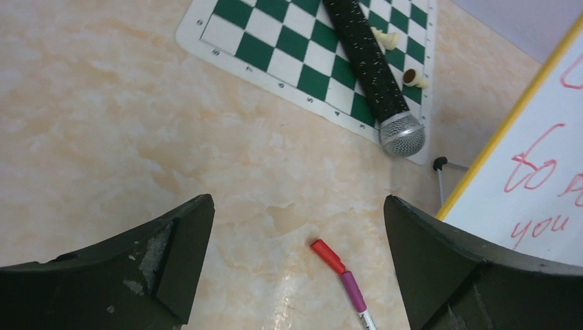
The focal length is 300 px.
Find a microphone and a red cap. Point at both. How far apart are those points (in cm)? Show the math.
Microphone: at (401, 127), depth ≈ 33.1 cm
Red cap: at (318, 245), depth ≈ 28.5 cm
Gap in the image plane ≈ 15.3 cm
Depth gap = 33.1 - 28.5 = 4.6 cm
Distance = sqrt(gap in the image plane^2 + depth gap^2) = sqrt(15.3^2 + 4.6^2) = 16.0 cm
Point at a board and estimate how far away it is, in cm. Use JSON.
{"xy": [268, 39], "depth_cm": 33.2}
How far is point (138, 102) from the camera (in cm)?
25.5
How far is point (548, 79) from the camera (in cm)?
22.5
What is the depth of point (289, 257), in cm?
28.0
